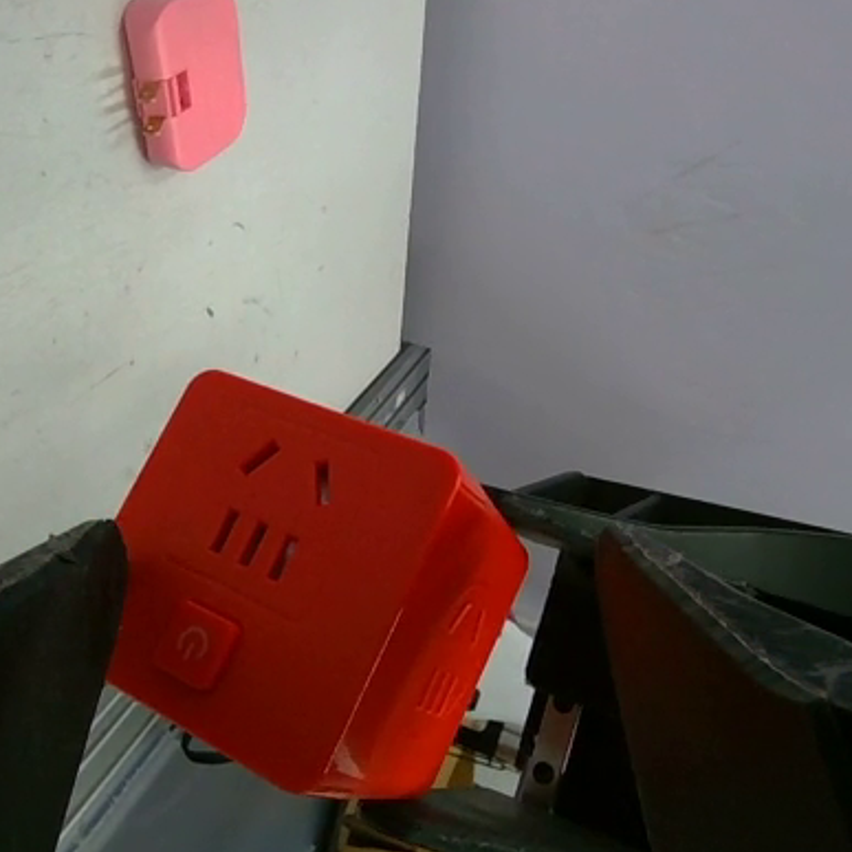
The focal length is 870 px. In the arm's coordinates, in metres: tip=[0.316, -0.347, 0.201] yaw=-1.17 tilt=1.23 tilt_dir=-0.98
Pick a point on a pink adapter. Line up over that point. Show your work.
Pink adapter: pixel (186, 71)
Spot straight below the gripper: (357, 543)
Error right in the picture ≈ 0.200 m (measured in the arm's xy plane; from this camera angle, the point appears left of the landing spot)
Error up in the picture ≈ 0.006 m
Picture right, in the arm's axes = (cos(yaw), sin(yaw)) = (cos(-1.17), sin(-1.17)) = (0.390, -0.921)
Picture up, in the arm's axes = (-sin(yaw), cos(yaw)) = (0.921, 0.390)
Move = error right × picture right + error up × picture up = 0.200 × (0.390, -0.921) + 0.006 × (0.921, 0.390) = (0.084, -0.182) m
Goal = tip + move = (0.316, -0.347) + (0.084, -0.182) = (0.400, -0.529) m
Length of the move = √(0.084² + (-0.182)²) = 0.200 m
Already lined up (within 0.02 m)? 0.200 ≥ 0.02, so no
